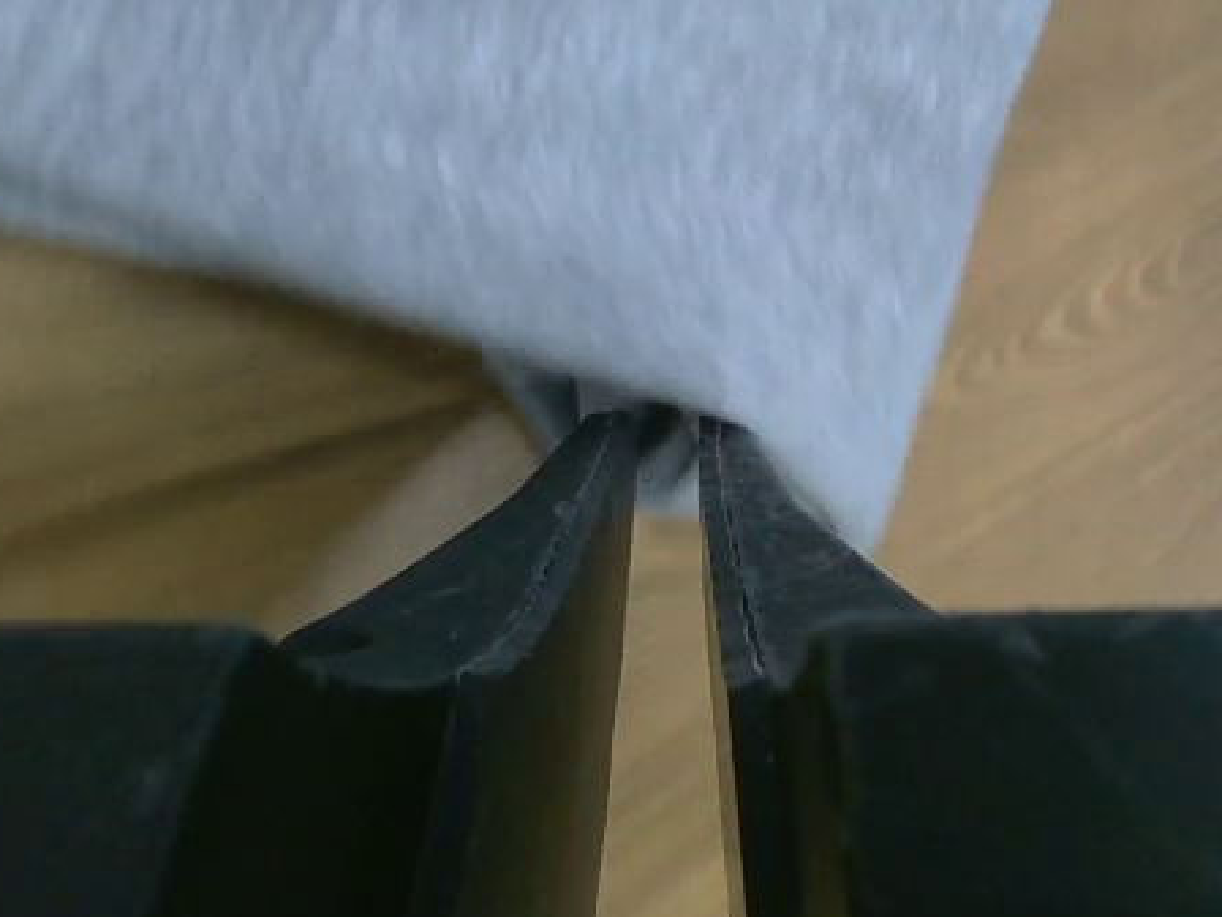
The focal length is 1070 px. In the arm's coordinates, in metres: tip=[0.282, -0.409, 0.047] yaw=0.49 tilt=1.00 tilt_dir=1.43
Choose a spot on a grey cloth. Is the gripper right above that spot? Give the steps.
Grey cloth: pixel (564, 12)
Going straight down, the gripper lands at: (542, 402)
Error right in the image ≈ -0.007 m (as if seen from straight overhead; perspective puts the point's pixel right of the landing spot)
Error up in the image ≈ 0.058 m
Image right, in the arm's axes = (cos(yaw), sin(yaw)) = (cos(0.49), sin(0.49)) = (0.882, 0.471)
Image up, in the arm's axes = (-sin(yaw), cos(yaw)) = (-0.471, 0.882)
Move = error right × image right + error up × image up = -0.007 × (0.882, 0.471) + 0.058 × (-0.471, 0.882) = (-0.033, 0.048) m
Target = tip + move = (0.282, -0.409) + (-0.033, 0.048) = (0.249, -0.361) m
Distance to move = √((-0.033)² + 0.048²) = 0.058 m
Lined up (within 0.02 m)? 0.058 ≥ 0.02, so no
